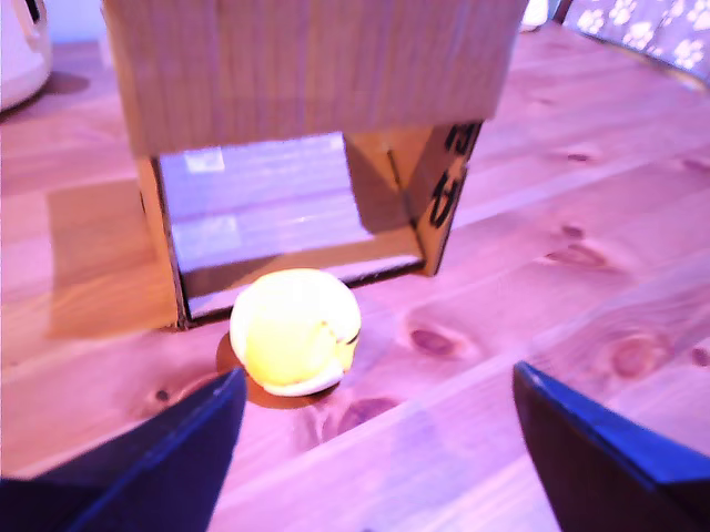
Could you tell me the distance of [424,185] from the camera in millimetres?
274

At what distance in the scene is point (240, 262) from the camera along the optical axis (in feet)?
0.853

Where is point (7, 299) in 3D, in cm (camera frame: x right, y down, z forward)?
(-17.4, 1.5, 24.9)

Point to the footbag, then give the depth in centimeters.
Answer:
(294, 330), 20.0 centimeters

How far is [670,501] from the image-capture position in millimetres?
70

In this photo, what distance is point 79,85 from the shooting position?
0.409m

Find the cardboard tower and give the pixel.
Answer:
(311,65)

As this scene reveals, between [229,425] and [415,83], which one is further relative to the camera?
[415,83]

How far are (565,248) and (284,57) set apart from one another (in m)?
0.217

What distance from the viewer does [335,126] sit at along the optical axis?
0.657ft

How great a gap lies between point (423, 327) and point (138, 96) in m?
0.166

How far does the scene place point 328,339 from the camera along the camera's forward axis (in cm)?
20.3

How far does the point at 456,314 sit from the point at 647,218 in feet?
0.577

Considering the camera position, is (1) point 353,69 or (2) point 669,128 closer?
(1) point 353,69

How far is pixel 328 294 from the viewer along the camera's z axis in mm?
214

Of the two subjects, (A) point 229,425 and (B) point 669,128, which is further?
(B) point 669,128

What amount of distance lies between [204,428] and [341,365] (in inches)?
4.35

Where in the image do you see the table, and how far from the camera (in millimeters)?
(622, 288), 293 millimeters

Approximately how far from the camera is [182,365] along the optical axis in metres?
0.232

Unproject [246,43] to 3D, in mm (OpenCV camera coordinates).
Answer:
(-37, -76, 167)
